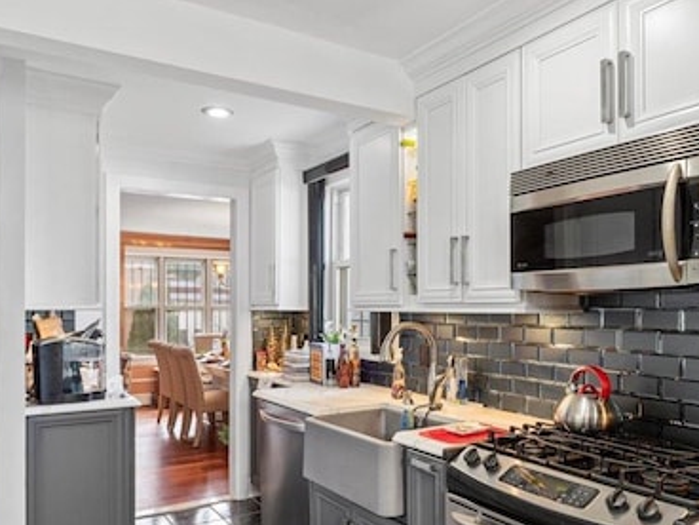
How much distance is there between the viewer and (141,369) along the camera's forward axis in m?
8.75

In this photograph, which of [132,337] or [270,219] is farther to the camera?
[132,337]

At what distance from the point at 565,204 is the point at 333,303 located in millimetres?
2427

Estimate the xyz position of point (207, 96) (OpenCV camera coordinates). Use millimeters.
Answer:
(-756, -883, 3449)

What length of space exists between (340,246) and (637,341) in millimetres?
2420

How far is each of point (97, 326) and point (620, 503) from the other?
2.77 meters

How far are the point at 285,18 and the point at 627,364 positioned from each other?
5.96ft

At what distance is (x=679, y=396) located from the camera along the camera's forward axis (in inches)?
79.3

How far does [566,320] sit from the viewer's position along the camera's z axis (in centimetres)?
243

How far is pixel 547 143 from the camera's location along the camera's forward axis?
7.21ft

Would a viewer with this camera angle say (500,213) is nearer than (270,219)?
Yes

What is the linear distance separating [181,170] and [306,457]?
2.64 m

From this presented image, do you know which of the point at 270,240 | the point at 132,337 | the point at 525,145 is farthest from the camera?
the point at 132,337

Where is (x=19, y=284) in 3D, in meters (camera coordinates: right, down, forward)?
(-1.52, 0.11, 2.92)

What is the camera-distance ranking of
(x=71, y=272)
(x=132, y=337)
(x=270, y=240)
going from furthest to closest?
(x=132, y=337) → (x=270, y=240) → (x=71, y=272)

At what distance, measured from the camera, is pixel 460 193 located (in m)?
2.60

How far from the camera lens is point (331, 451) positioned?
8.37 feet

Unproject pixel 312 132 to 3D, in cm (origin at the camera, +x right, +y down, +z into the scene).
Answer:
(-23, -83, 409)

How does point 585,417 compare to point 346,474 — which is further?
point 346,474

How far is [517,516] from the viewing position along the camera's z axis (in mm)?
1698

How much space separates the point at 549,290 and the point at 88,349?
7.44 feet

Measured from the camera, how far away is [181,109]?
12.0ft

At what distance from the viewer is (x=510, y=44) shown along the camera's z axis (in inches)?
94.0
